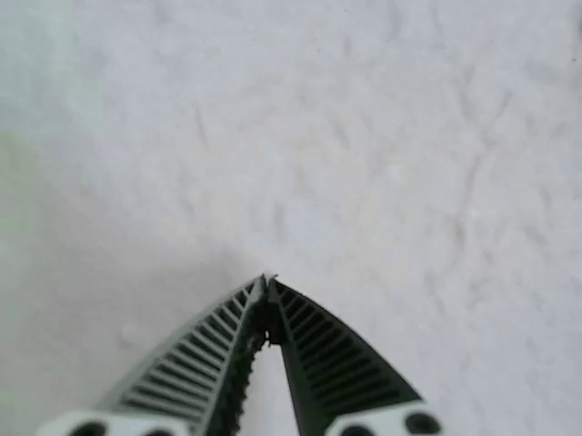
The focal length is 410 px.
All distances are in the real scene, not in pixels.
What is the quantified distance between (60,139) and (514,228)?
15.9cm

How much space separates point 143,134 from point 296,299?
80 millimetres

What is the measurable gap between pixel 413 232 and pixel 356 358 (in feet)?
0.193

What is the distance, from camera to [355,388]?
8.7cm

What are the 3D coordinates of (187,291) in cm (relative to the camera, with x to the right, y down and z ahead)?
(-3.5, 2.5, 13.9)

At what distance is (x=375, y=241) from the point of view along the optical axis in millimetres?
139

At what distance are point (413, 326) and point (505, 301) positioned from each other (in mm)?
32

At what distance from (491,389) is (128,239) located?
130 millimetres

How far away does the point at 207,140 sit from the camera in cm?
14.5

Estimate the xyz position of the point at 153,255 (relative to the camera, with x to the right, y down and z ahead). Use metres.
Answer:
(-0.047, 0.013, 0.140)

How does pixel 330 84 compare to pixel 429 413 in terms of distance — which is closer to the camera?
pixel 429 413

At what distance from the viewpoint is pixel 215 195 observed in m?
0.142

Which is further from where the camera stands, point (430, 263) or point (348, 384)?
point (430, 263)

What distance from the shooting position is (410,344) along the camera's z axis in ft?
0.443

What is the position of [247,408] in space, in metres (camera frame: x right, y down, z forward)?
(-0.014, 0.062, 0.134)

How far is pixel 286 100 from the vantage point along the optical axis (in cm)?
14.6

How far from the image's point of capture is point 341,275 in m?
0.138

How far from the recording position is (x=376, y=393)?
0.085 m

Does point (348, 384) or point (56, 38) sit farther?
point (56, 38)

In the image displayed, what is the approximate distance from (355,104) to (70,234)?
0.108 meters

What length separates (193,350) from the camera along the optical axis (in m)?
0.094
